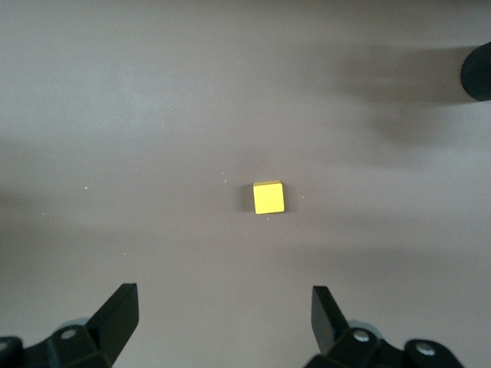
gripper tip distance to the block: 35 centimetres
